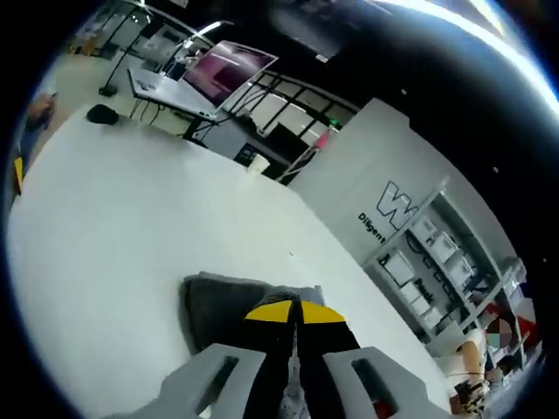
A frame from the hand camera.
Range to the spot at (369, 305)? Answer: Its depth is about 592 millimetres.
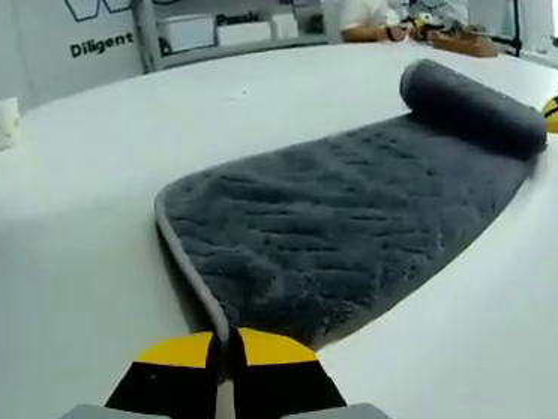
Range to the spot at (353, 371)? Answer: Its depth is about 116 millimetres.
